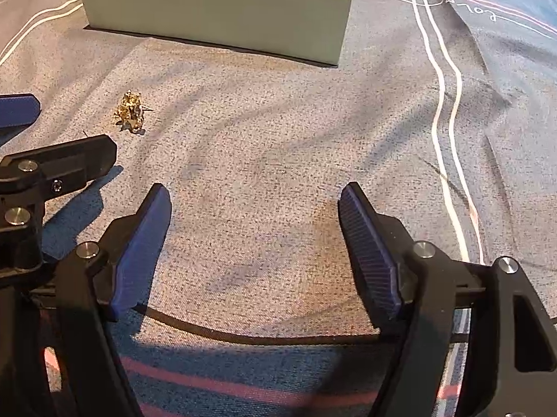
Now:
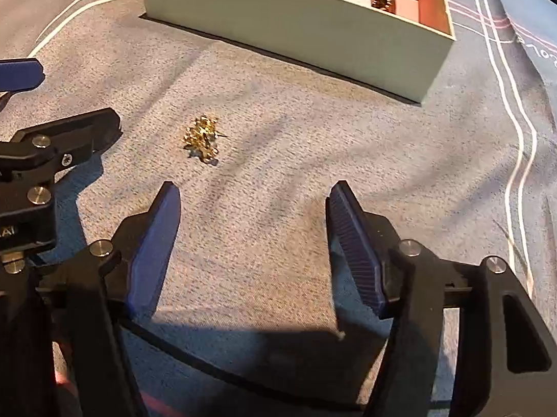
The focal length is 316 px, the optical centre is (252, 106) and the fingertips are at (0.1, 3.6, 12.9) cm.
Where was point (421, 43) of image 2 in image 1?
[324, 8]
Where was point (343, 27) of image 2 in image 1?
[254, 7]
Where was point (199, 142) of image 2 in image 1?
[125, 115]
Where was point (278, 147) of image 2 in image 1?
[194, 113]
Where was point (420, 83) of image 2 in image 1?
[333, 46]
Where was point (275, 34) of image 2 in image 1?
[198, 24]
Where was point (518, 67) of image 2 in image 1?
[446, 23]
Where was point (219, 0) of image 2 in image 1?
[145, 1]
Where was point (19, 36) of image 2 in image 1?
out of view
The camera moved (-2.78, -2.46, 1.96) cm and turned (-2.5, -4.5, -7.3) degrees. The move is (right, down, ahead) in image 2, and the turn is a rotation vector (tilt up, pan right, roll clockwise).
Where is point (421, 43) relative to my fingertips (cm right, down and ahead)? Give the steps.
Same point in image 1: (324, 8)
Lens distortion: too large to triangulate
Depth: about 14.3 cm
Right of the camera: about 8.7 cm
Down from the camera: about -3.2 cm
Offset = (right, down, depth) - fingertips = (8.7, -3.2, 14.3) - (0.1, 3.6, 12.9) = (8.6, -6.8, 1.4) cm
Between the fingers? no
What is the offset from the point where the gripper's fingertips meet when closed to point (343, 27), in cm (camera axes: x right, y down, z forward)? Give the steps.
Same point in image 1: (254, 7)
Lens distortion: too large to triangulate
Depth: about 15.7 cm
Right of the camera: about 4.8 cm
Down from the camera: about -4.1 cm
Offset = (right, down, depth) - fingertips = (4.8, -4.1, 15.7) - (0.1, 3.6, 12.9) = (4.7, -7.7, 2.8) cm
Between the fingers? no
